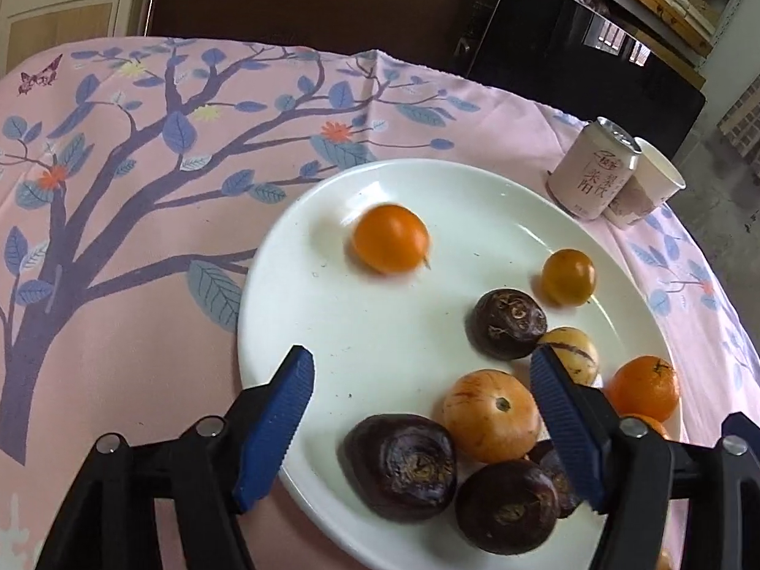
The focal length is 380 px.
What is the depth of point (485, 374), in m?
0.157
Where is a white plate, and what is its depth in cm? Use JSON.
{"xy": [317, 320], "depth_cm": 17.2}
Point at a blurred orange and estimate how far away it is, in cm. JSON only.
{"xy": [391, 238], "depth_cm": 19.1}
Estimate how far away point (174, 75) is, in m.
0.259
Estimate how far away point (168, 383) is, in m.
0.129
